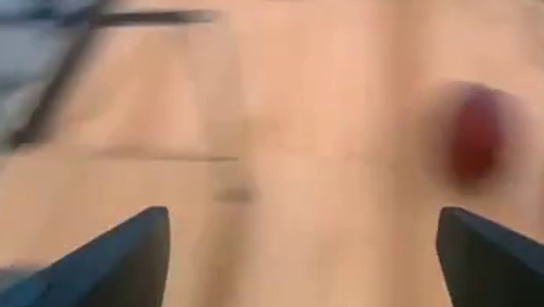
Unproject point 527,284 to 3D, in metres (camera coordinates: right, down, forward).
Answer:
(0.039, 0.020, 0.077)

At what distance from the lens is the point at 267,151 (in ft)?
1.476

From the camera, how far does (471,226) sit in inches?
3.71

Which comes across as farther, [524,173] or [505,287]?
[524,173]

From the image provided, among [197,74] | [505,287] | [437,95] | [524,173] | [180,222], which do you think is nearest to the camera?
[505,287]

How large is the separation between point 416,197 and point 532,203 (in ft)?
0.283

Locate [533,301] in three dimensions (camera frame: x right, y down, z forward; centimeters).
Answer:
(3.9, 2.2, 7.6)

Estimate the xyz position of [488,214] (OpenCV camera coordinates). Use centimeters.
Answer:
(16.6, 4.7, 38.9)

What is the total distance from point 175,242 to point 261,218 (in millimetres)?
82

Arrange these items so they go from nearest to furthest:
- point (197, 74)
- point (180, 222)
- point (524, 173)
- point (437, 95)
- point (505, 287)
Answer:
point (505, 287) < point (180, 222) < point (524, 173) < point (437, 95) < point (197, 74)

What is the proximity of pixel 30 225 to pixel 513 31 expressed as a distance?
1.579 feet

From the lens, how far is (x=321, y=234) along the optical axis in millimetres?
394

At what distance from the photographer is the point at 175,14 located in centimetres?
59.0

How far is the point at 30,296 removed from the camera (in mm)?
65

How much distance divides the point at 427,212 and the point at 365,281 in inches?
3.02

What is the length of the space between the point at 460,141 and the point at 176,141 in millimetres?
247

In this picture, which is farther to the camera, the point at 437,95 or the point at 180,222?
the point at 437,95

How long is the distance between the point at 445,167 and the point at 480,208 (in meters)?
0.041

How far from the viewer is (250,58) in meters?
0.530

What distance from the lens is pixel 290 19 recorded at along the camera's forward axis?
562mm

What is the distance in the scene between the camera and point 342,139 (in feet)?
1.475

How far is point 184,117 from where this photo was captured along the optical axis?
487 mm
